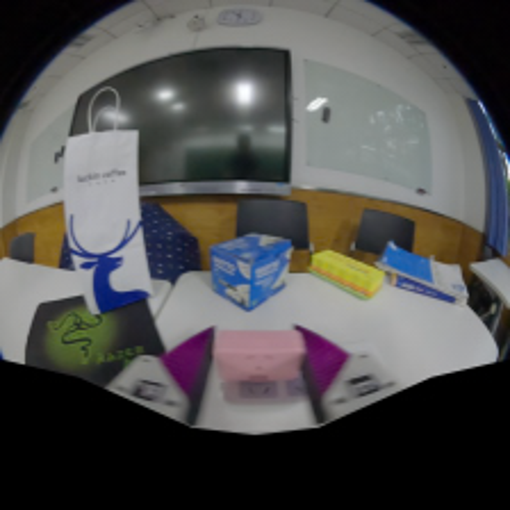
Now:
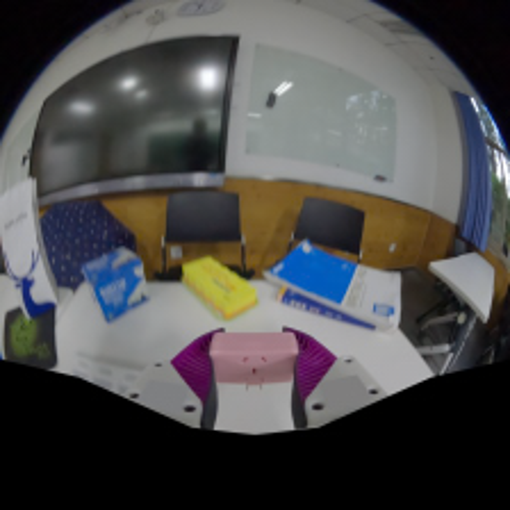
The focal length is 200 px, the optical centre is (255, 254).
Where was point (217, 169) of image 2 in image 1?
[283, 179]
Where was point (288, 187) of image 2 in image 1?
[344, 199]
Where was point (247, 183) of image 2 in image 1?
[308, 194]
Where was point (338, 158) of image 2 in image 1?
[386, 171]
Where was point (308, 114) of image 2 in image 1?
[358, 130]
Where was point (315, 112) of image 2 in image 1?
[364, 128]
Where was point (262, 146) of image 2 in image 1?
[321, 159]
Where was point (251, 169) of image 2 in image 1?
[312, 181]
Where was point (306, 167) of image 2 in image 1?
[359, 180]
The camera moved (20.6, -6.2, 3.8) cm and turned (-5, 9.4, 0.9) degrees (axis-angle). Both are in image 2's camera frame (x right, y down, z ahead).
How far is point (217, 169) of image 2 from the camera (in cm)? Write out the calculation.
In image 1: (283, 179)
Lens distortion: too large to triangulate
Depth by eye ≈ 112.3 cm
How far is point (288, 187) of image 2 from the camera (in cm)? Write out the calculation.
In image 1: (344, 199)
Lens distortion: too large to triangulate
Depth by eye ≈ 138.1 cm
